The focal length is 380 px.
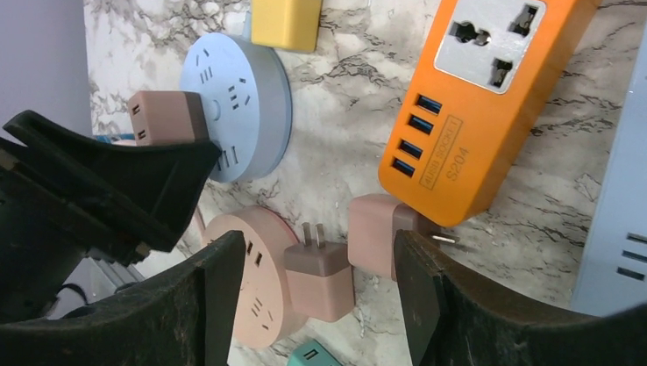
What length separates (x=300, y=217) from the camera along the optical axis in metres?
0.28

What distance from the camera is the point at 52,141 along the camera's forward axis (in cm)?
18.8

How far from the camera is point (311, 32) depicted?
0.768 ft

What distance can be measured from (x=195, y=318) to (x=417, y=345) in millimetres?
64

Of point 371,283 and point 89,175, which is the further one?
point 371,283

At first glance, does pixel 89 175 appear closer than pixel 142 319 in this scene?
No

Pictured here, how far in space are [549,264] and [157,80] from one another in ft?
1.28

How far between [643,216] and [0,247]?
272 mm

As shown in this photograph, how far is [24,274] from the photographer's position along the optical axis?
192 mm

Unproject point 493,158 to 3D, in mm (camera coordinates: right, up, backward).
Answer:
(68, 10, -149)

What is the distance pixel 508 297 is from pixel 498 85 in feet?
0.30

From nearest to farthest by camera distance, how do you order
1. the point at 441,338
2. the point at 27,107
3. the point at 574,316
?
the point at 574,316 < the point at 441,338 < the point at 27,107

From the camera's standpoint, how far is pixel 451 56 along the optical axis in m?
0.15

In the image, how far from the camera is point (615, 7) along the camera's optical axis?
139mm

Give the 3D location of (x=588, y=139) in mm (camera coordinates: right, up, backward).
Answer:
(109, 18, -150)

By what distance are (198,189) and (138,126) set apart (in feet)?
0.21

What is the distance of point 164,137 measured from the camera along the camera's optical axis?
0.881 ft

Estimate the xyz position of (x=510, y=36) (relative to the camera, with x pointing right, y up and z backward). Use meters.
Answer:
(0.069, 0.054, -0.138)

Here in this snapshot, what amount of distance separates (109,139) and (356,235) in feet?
1.15

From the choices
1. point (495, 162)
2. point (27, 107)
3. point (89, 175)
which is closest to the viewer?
point (495, 162)

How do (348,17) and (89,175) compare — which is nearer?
(89,175)

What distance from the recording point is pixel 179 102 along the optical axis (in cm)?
27.9

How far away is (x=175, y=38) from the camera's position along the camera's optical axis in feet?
1.20
